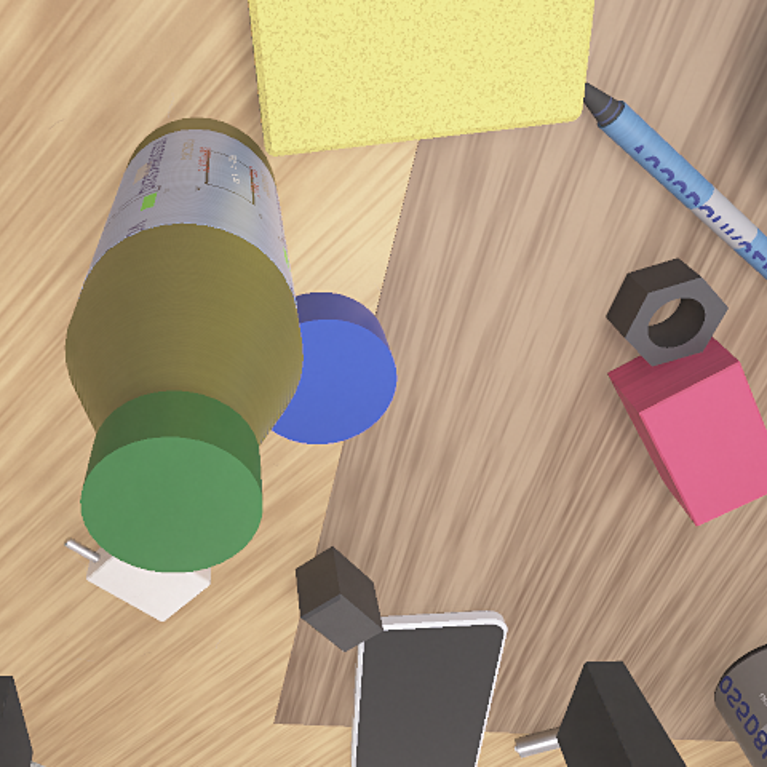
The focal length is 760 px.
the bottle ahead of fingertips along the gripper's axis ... 0.05 m.
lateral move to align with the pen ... 0.14 m right.
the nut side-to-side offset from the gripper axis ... 0.16 m right.
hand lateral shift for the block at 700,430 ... 0.16 m right.
